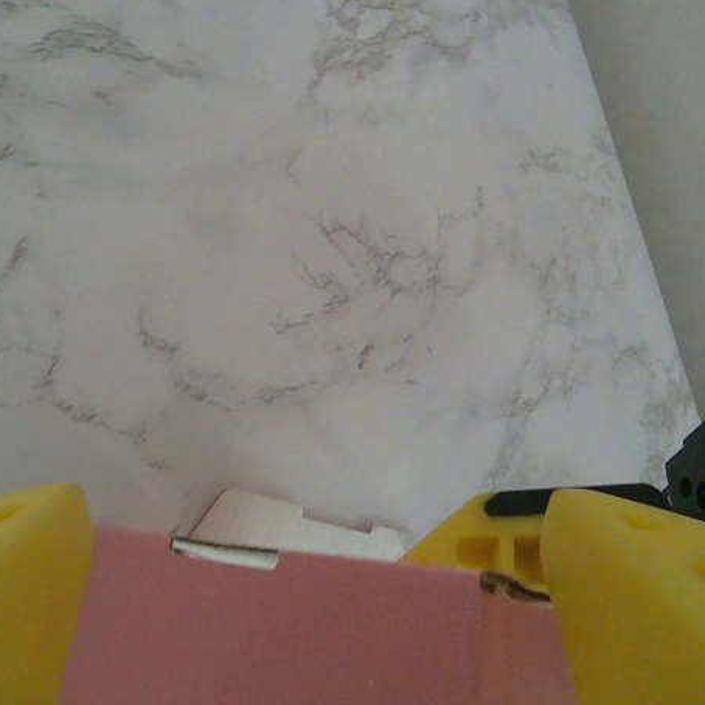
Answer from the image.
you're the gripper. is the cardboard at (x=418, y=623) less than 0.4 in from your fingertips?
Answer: No.
